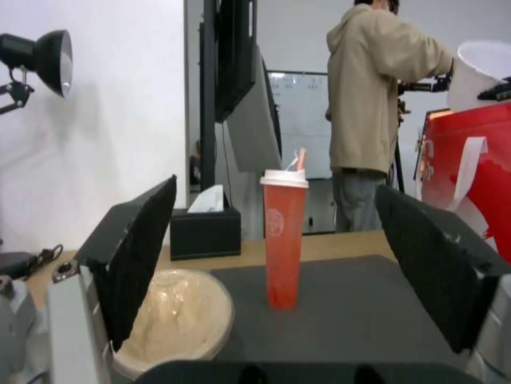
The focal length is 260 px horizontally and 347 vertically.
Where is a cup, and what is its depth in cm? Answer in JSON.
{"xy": [284, 240], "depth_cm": 45.3}
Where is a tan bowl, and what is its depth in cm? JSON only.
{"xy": [181, 319], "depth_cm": 38.4}
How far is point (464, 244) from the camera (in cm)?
7.9
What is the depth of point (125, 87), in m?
0.800
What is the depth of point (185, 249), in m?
0.703
